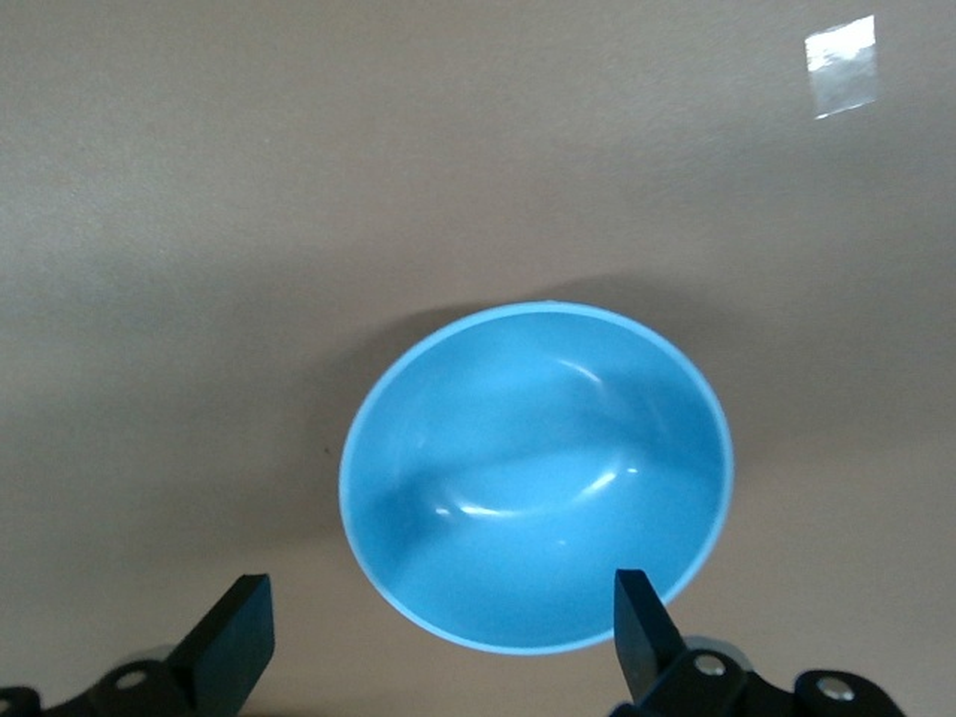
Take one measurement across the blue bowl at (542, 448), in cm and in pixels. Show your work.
Real size ≈ 13.3 cm
Opposite edges: (370, 579), (699, 375)
Size in the image = sqrt((699 - 370)^2 + (579 - 375)^2) = 387 px
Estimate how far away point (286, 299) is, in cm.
23.4
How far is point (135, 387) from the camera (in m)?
0.242
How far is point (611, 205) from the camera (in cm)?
22.8
